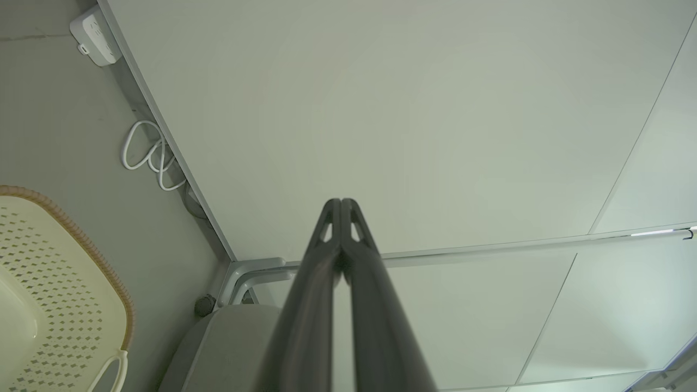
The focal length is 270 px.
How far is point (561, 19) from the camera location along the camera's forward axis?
20.01 inches

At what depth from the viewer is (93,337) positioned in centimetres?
38.1

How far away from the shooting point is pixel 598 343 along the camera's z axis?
3.987 feet

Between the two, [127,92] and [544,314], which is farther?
[544,314]

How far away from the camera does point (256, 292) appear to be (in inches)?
40.17

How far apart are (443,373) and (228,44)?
5.675ft

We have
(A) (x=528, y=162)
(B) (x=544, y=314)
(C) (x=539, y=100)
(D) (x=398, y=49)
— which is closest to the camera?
(D) (x=398, y=49)

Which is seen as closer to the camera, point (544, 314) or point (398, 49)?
point (398, 49)

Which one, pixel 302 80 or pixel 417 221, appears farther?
pixel 417 221

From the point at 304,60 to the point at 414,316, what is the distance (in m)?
1.032

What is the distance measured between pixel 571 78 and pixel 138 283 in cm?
107.6

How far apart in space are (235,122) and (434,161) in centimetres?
50.0

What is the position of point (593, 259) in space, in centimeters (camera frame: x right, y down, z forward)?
(83.6, 24.4, 87.4)

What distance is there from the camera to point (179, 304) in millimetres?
713

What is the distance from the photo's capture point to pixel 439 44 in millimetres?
538

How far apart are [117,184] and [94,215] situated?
8.7 cm

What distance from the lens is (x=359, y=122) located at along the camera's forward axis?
24.74 inches

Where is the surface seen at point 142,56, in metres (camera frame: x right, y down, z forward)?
(-0.428, -0.275, 0.541)

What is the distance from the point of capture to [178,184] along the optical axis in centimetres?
75.4

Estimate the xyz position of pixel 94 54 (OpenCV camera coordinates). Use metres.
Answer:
(-0.519, -0.274, 0.521)

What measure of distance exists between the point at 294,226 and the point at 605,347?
1642 mm

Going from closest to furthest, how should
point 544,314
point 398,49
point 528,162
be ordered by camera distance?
point 398,49 → point 528,162 → point 544,314

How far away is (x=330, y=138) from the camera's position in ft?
2.134
